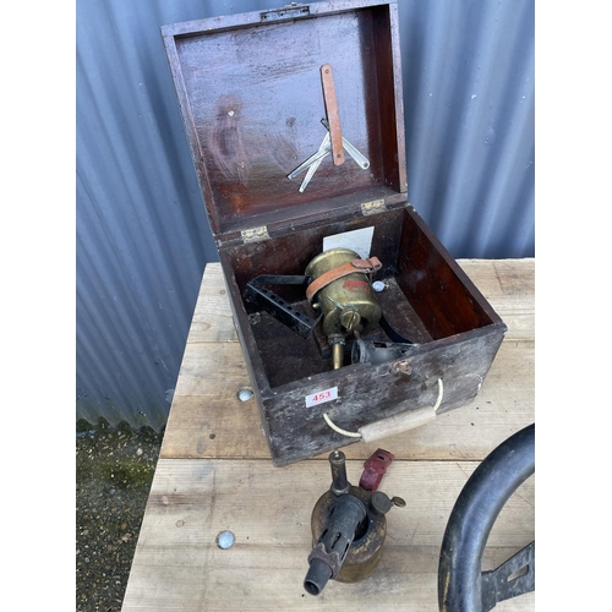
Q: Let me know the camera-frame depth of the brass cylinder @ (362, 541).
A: 77.1 cm
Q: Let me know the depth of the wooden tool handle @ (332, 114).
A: 100.8 cm
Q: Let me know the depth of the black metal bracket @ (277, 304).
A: 99.1 cm
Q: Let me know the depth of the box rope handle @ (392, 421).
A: 86.6 cm
